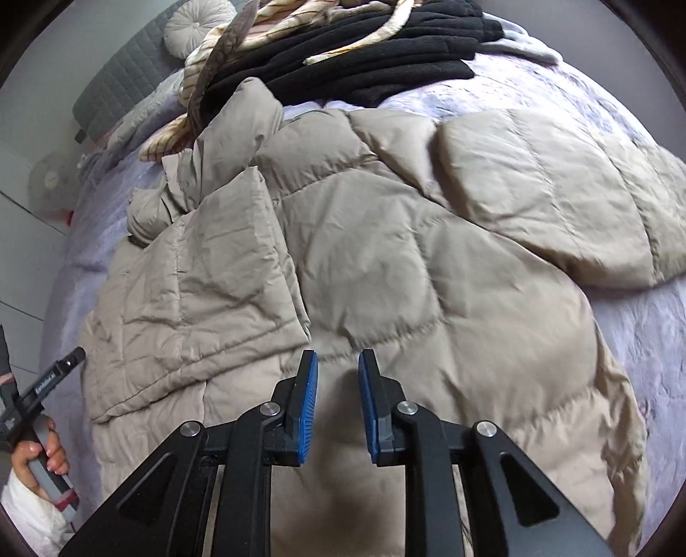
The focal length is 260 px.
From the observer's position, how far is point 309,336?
0.486ft

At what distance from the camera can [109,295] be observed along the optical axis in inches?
8.00

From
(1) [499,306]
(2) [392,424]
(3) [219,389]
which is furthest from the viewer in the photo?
(3) [219,389]

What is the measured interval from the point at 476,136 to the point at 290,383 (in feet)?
0.596

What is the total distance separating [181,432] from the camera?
62 millimetres

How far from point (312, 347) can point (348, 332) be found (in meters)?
0.024

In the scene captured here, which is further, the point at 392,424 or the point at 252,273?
the point at 252,273

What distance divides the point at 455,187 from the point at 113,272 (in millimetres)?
327

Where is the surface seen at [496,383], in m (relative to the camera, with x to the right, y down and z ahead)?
(0.072, 0.040, 0.098)

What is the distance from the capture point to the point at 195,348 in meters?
0.154

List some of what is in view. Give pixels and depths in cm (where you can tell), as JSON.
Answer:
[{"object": "beige quilted puffer jacket", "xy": [386, 265], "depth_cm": 13.6}, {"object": "round cushion", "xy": [195, 25]}]

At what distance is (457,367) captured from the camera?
0.357 feet

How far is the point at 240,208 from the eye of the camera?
161 millimetres

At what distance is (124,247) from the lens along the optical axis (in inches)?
9.01

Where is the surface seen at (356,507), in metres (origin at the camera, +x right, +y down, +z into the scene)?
(0.010, 0.105, 0.099)

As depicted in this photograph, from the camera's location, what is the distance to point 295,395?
3.40 inches

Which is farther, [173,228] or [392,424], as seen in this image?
[173,228]

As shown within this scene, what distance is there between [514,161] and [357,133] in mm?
116
